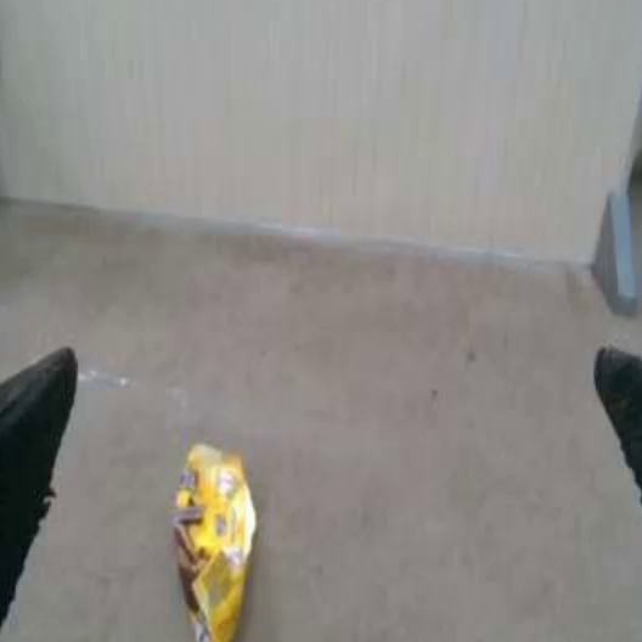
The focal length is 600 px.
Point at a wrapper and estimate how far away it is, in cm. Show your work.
Position in the image: (215, 550)
Opposite edges: (180, 558), (251, 558)
Apparent size = 251 - 180 = 71 px
Real size ≈ 6.7 cm
Depth = focal length · real size / apparent size = 600 · 6.7 / 71 = 56.6 cm
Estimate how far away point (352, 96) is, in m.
1.01
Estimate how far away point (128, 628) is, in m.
0.51
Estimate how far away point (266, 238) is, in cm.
111.4
